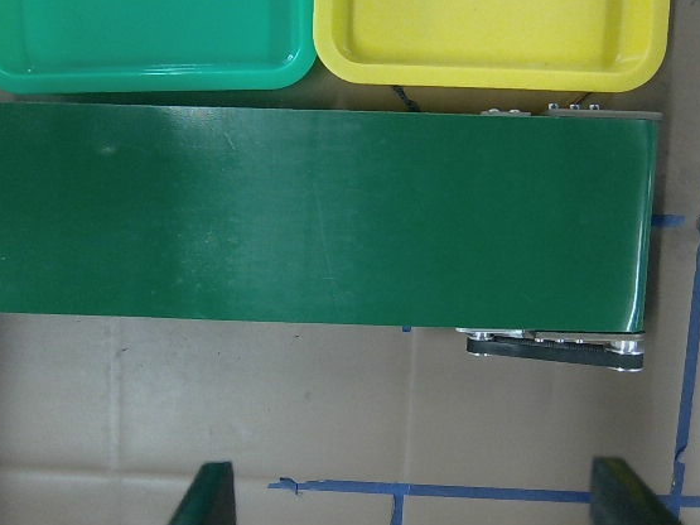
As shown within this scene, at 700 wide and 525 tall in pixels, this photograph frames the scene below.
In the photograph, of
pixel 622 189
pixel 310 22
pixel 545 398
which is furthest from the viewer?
pixel 545 398

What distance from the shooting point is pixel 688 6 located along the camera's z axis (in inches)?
17.62

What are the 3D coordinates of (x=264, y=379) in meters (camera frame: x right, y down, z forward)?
(-0.072, 0.099, 0.497)

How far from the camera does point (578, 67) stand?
0.456 meters

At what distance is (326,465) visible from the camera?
50.4 cm

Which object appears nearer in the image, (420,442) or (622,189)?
(622,189)

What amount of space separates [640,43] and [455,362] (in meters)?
0.289

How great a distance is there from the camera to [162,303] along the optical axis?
420mm

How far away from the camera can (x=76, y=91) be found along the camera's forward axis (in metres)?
0.447

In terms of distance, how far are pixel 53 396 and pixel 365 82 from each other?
37.0cm

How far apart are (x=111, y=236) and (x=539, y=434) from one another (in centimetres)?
37.6

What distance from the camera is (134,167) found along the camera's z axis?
0.408 meters

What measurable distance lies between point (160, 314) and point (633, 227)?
1.110ft

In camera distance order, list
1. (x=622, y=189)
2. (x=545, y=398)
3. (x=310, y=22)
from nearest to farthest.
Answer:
(x=622, y=189)
(x=310, y=22)
(x=545, y=398)

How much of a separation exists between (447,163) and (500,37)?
0.133 m

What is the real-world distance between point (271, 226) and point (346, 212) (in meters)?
0.053

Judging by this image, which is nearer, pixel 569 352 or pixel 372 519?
pixel 569 352

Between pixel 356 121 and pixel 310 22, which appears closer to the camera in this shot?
pixel 356 121

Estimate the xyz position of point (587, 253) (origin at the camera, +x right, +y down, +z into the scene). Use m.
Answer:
(0.166, -0.007, 0.402)

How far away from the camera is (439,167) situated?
0.400m

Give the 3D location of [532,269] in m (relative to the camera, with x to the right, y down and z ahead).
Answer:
(0.128, 0.005, 0.405)

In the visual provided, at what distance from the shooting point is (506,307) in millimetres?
409

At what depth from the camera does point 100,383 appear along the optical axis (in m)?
0.504
